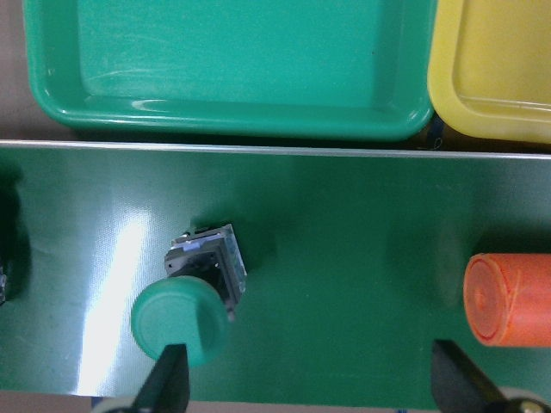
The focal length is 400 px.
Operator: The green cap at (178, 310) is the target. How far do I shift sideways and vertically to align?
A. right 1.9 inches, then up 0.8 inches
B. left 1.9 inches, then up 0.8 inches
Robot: B.
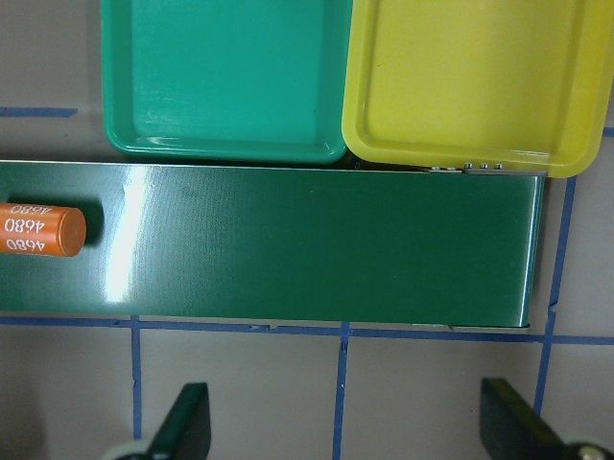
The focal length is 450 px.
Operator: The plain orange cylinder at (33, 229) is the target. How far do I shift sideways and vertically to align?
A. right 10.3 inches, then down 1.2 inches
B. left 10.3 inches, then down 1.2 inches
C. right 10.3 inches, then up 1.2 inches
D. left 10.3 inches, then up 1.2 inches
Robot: D.
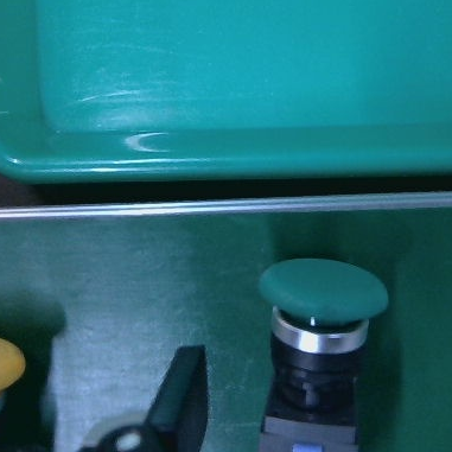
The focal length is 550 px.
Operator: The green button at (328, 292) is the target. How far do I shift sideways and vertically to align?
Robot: Left 0.0 inches, then up 0.6 inches.
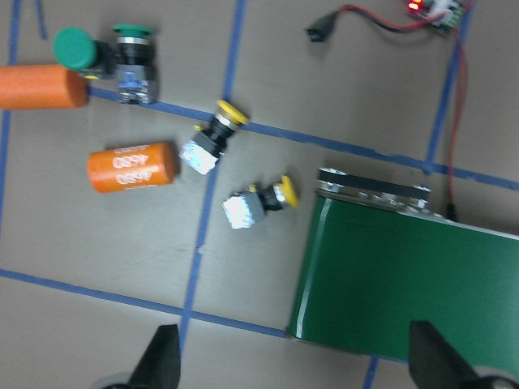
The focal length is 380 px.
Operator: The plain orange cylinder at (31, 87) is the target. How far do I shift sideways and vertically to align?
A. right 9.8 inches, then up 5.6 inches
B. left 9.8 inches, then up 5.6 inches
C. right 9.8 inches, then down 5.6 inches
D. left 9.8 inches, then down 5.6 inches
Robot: B.
